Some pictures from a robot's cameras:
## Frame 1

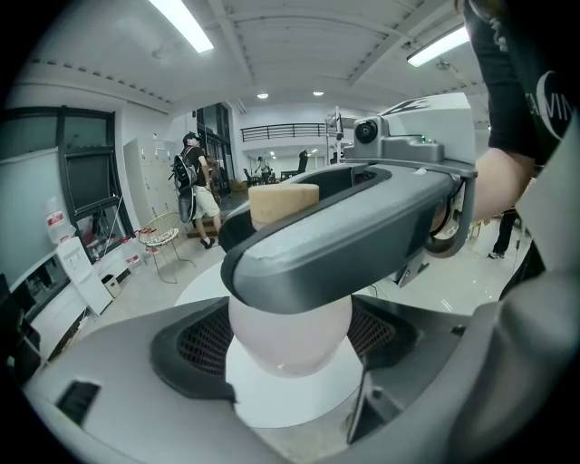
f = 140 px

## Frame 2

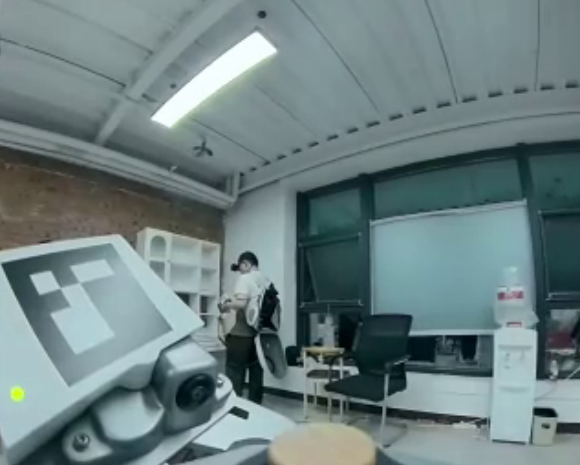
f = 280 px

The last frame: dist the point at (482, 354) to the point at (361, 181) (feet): 7.5
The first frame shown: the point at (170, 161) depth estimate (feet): 5.9
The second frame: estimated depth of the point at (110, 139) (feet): 9.7
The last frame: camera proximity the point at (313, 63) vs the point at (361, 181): point at (313, 63)
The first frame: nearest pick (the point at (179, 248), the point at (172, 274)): point at (172, 274)
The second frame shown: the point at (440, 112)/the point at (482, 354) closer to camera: point at (482, 354)
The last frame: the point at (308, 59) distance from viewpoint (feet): 7.0
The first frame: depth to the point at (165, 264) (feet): 5.0
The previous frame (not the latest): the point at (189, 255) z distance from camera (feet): 5.8
